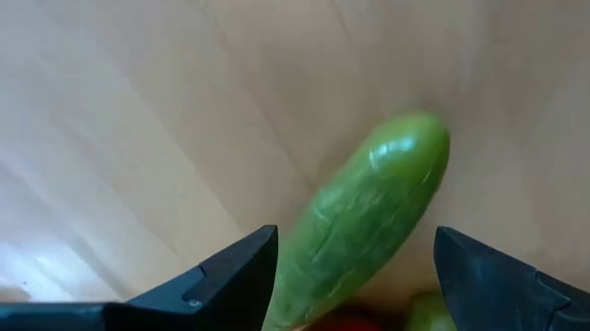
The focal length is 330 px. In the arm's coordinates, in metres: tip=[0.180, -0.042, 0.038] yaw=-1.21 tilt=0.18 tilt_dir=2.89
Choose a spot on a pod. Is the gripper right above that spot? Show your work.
Pod: pixel (361, 226)
Spot straight below the gripper: (360, 209)
Error right in the picture ≈ 0.001 m
Error up in the picture ≈ -0.007 m
Picture right, in the arm's axes = (cos(yaw), sin(yaw)) = (cos(-1.21), sin(-1.21)) = (0.353, -0.936)
Picture up, in the arm's axes = (-sin(yaw), cos(yaw)) = (0.936, 0.353)
Move = error right * picture right + error up * picture up = 0.001 * (0.353, -0.936) + (-0.007) * (0.936, 0.353) = (-0.006, -0.003) m
Target = tip + move = (0.180, -0.042) + (-0.006, -0.003) = (0.174, -0.045) m
Length of the move = sqrt((-0.006)^2 + (-0.003)^2) = 0.007 m
Lined up (within 0.02 m)? 0.007 < 0.02, so yes
